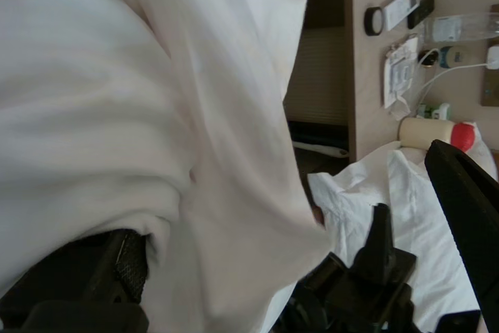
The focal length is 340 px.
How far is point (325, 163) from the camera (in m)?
0.919
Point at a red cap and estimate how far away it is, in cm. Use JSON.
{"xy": [463, 135], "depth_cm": 85.6}
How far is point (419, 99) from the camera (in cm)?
100.4
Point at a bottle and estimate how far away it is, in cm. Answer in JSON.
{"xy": [474, 26], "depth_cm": 87.8}
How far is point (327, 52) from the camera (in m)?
0.803
